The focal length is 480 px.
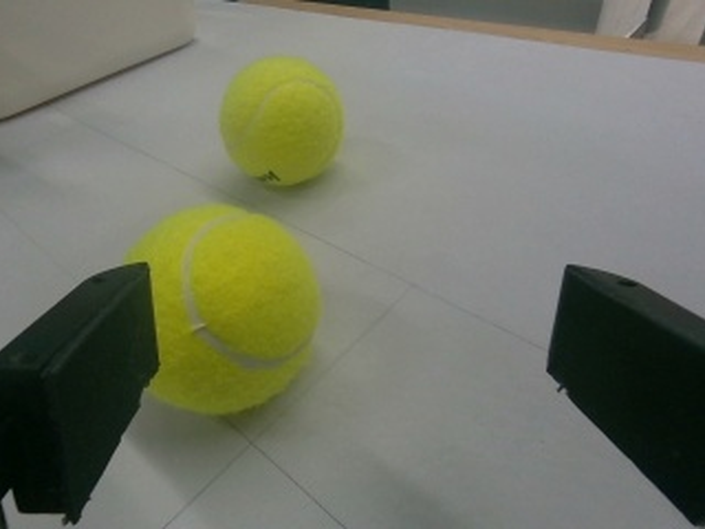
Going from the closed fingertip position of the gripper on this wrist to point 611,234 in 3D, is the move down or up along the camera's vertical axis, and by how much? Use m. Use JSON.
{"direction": "up", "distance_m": 0.020}

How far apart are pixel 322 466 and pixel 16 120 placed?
0.38 m

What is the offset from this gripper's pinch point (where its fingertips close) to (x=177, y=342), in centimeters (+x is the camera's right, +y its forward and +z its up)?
(-4.6, 1.5, -1.5)

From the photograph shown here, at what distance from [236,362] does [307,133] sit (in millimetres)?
135

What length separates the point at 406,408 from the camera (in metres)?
0.16

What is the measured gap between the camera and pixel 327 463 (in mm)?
149

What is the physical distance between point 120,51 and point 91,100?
5.7 centimetres

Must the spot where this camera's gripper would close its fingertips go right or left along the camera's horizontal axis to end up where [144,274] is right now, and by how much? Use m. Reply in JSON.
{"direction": "left", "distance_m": 0.036}

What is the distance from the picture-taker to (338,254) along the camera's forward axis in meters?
0.22

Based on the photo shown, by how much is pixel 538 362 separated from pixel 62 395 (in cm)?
15.6

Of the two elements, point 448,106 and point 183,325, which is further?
point 448,106

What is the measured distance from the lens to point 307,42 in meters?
0.45

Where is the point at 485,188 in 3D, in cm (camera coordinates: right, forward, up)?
(6.9, 25.6, 4.0)

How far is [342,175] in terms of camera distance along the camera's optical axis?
0.27 metres

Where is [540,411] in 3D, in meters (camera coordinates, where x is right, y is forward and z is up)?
(0.060, 0.160, -0.047)

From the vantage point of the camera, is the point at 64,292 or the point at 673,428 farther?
the point at 64,292

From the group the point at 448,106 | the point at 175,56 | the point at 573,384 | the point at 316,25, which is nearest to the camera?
the point at 573,384

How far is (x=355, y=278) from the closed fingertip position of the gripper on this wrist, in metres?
0.10

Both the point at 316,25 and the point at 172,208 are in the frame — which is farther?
the point at 316,25

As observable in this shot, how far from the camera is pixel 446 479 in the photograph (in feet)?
0.47

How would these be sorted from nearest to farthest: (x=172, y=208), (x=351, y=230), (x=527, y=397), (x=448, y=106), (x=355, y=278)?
1. (x=527, y=397)
2. (x=355, y=278)
3. (x=351, y=230)
4. (x=172, y=208)
5. (x=448, y=106)

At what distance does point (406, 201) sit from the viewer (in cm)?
25.1

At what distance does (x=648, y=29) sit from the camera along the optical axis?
5.169 feet

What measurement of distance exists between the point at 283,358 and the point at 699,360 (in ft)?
0.33

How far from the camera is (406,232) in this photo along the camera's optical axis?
232 millimetres

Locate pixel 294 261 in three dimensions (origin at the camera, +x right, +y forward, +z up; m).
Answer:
(-0.018, 0.146, 0.001)

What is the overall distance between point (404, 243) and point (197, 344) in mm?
123
